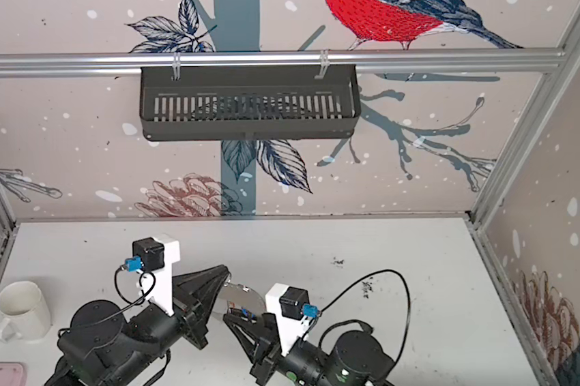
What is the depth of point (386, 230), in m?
1.319
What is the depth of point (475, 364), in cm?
97.0
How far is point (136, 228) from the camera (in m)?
1.249
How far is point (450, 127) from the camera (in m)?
1.098
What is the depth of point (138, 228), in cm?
125.0
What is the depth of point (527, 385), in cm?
95.6
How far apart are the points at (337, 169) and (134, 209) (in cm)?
52.1
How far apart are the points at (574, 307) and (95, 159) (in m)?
1.042
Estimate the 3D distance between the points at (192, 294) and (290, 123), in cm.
62.3
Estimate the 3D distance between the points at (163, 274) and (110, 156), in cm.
66.4
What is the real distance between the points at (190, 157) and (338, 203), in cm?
39.8
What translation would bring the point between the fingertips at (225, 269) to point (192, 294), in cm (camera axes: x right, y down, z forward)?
-4.2, 3.1, -5.5
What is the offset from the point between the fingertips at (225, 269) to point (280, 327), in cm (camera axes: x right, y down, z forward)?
6.9, 7.3, -2.9
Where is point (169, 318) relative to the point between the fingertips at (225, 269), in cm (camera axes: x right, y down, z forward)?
-6.9, 5.8, -6.1
